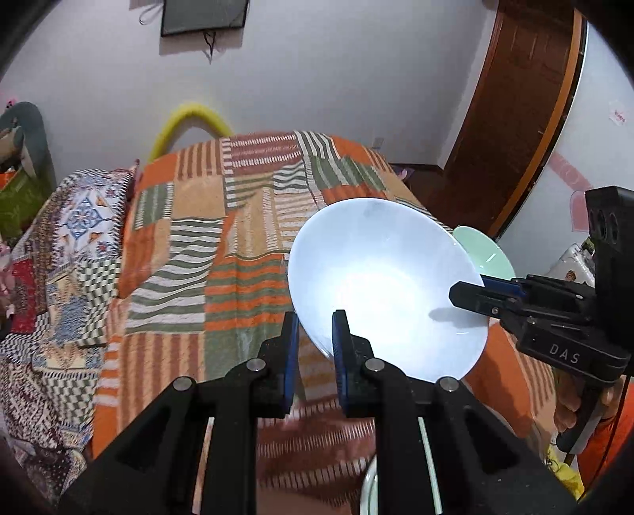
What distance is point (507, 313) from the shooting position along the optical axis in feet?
0.36

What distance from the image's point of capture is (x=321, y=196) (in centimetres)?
48.2

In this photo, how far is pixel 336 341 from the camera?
9.9cm

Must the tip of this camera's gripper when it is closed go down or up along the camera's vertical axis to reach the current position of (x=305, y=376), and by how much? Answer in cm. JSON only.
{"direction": "down", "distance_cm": 8.9}

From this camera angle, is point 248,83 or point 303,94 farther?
point 303,94

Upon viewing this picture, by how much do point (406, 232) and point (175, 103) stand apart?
1284 mm

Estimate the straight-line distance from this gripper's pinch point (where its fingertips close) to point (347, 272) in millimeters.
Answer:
68

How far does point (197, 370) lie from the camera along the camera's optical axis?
0.23m

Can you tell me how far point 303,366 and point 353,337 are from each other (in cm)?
16.5

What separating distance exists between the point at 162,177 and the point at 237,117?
2.774 feet

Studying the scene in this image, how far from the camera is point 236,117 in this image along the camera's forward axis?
1111 mm

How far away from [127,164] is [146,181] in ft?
2.79

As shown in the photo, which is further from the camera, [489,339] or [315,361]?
[489,339]

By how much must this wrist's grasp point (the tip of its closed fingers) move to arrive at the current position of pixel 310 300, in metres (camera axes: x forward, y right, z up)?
(0.018, -0.004, 0.008)

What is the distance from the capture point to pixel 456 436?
0.04 metres

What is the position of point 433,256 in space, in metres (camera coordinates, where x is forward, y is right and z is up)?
(0.188, 0.097, 0.000)

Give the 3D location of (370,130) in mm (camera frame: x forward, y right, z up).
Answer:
(1544, 373, 896)

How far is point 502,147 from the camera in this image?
4.552 feet

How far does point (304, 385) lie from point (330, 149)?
567 mm

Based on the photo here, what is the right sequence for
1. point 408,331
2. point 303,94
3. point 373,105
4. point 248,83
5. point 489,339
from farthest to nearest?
point 373,105 → point 303,94 → point 248,83 → point 489,339 → point 408,331

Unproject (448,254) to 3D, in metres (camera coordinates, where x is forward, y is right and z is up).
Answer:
(0.180, 0.108, 0.002)

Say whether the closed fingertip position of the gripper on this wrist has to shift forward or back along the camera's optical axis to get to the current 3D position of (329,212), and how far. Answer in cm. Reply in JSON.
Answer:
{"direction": "forward", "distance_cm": 4.8}

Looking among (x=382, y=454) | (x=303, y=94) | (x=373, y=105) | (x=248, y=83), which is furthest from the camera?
(x=373, y=105)

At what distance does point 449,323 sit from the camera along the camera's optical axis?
0.521 feet

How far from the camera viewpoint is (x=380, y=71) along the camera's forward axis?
1.20 m

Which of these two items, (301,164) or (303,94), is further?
(303,94)

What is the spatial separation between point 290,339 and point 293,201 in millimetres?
401
